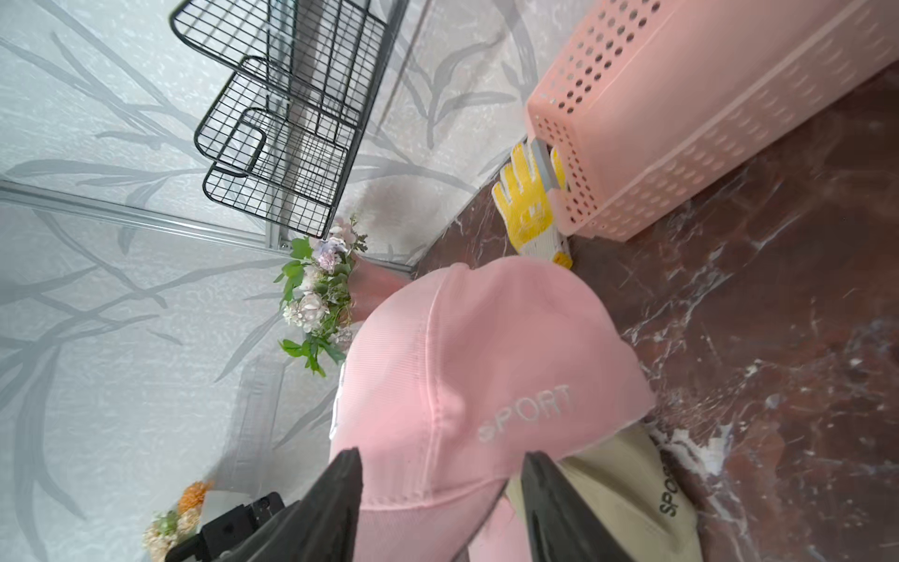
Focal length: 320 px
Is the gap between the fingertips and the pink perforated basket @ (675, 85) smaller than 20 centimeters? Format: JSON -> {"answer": false}
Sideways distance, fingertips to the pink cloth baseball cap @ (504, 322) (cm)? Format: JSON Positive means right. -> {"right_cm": 3.0}
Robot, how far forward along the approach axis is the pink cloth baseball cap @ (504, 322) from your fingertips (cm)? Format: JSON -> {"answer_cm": 6.6}
